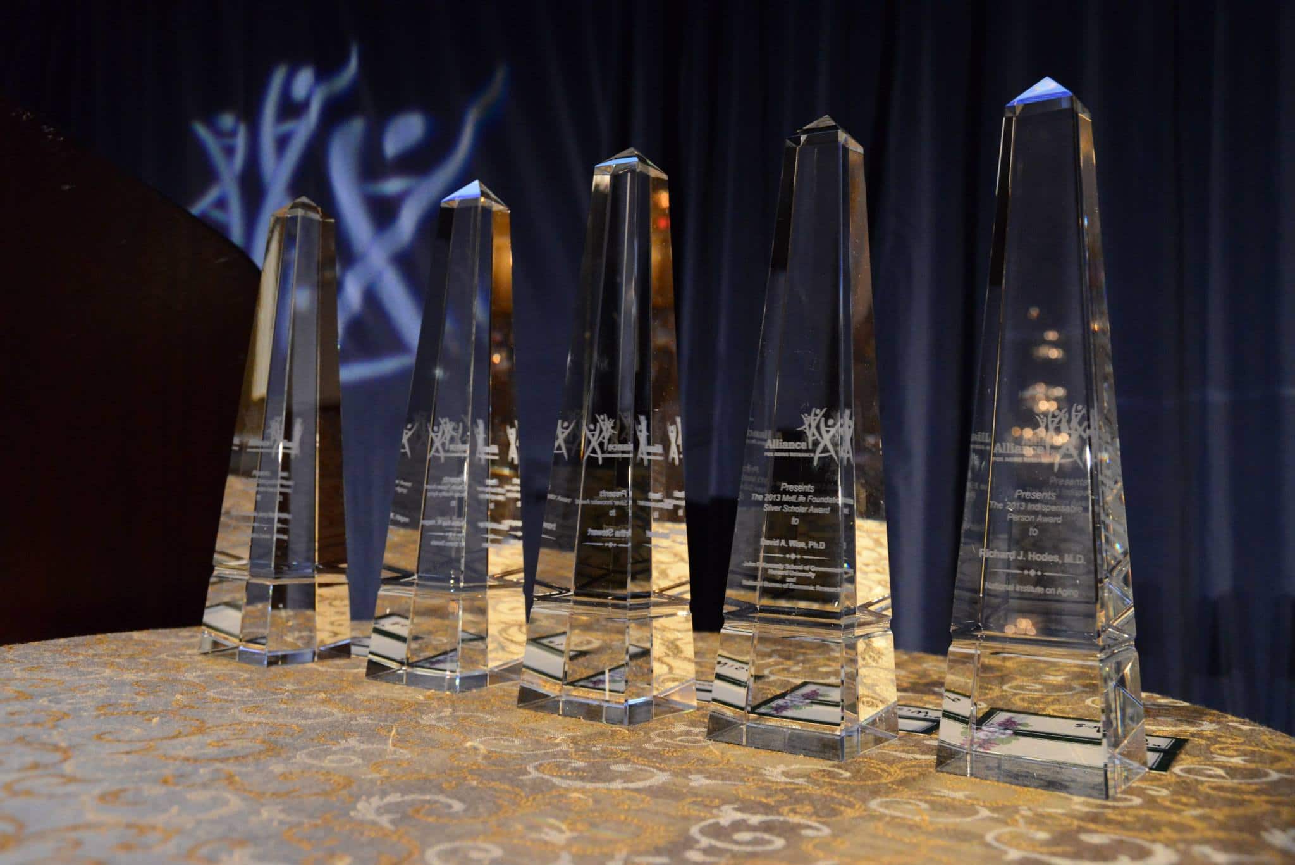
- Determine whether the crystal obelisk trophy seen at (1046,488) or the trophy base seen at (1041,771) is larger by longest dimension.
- The crystal obelisk trophy, at its longest.
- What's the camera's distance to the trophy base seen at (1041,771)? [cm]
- The trophy base seen at (1041,771) sits about 67.2 centimetres away.
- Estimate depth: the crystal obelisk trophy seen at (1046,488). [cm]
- The crystal obelisk trophy seen at (1046,488) sits about 68.9 centimetres away.
